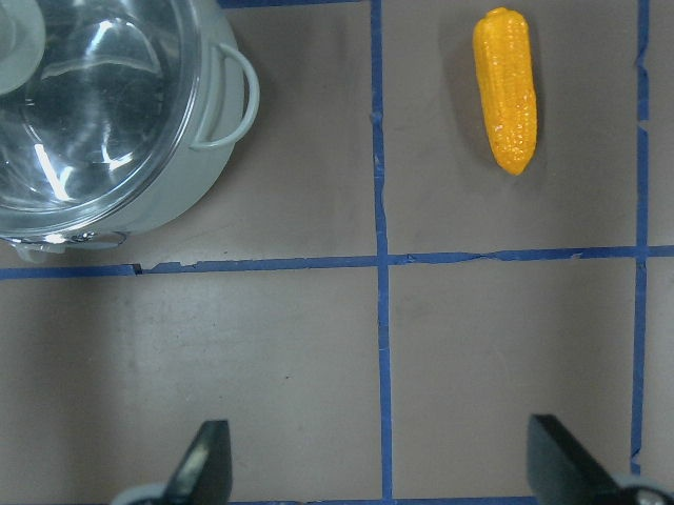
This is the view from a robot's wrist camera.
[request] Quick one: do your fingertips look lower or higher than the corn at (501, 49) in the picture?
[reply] In the picture, the fingertips appear lower than the corn at (501, 49).
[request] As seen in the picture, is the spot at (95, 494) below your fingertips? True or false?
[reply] True.
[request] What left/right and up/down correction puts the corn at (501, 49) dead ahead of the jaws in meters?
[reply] Jog 0.121 m to the right and 0.202 m up.
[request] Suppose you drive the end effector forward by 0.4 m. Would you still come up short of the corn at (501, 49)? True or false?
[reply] false
